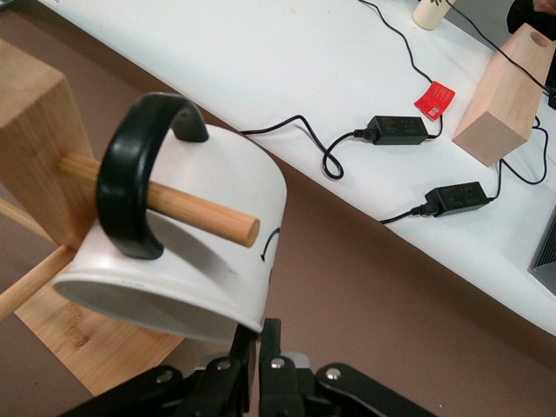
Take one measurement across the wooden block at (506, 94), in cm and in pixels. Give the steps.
Physical size ≈ 14.3 cm
Edge pixels: (479, 82), (537, 109)
Size in pixels = √((537 - 479)² + (109 - 82)²) = 64 px
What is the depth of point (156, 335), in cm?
36.7
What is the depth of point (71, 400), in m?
0.330
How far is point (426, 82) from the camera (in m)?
0.747
